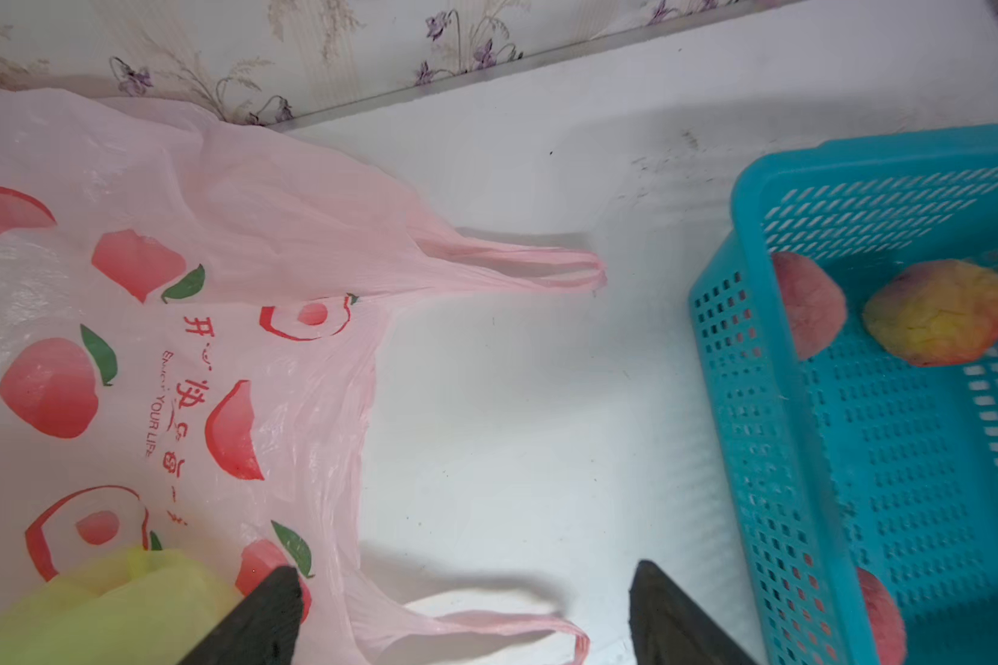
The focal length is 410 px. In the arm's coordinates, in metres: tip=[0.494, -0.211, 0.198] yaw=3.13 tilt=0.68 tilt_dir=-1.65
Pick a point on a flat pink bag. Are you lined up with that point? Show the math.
Flat pink bag: at (145, 312)
Spot straight below the gripper: (454, 496)
Gap right in the picture ≈ -0.198 m
Gap up in the picture ≈ 0.112 m
Picture right, in the arm's axes = (cos(yaw), sin(yaw)) = (cos(3.13), sin(3.13)) = (-1.000, 0.012)
Picture up, in the arm's axes = (-sin(yaw), cos(yaw)) = (-0.012, -1.000)
Move = gap right × picture right + gap up × picture up = -0.198 × (-1.000, 0.012) + 0.112 × (-0.012, -1.000) = (0.197, -0.114) m
New position = tip + move = (0.494, -0.211) + (0.197, -0.114) = (0.691, -0.325) m
Distance to move = √(0.197² + (-0.114)²) = 0.228 m
Lined up (within 0.02 m)? 0.228 ≥ 0.02, so no
